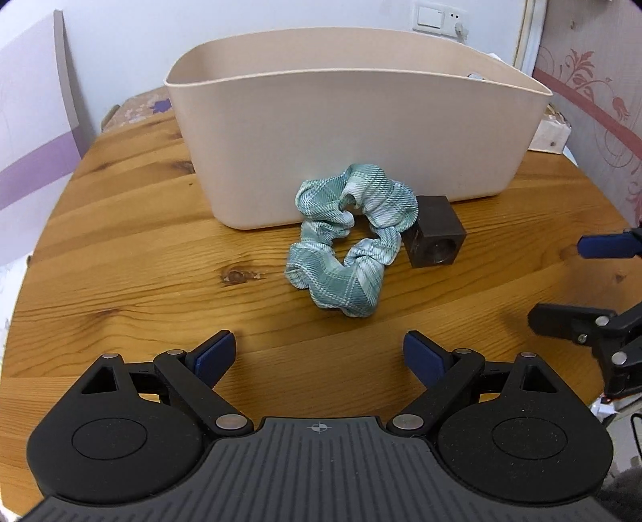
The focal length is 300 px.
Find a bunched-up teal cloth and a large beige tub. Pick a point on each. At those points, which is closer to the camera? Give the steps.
Bunched-up teal cloth: at (351, 287), depth: about 16.5 cm
Large beige tub: at (273, 109), depth: about 13.5 cm
Compare the depths: 13.5 < 16.5
Answer: large beige tub
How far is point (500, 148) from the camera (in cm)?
18.7
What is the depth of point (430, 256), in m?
0.191
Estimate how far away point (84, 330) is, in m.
0.165
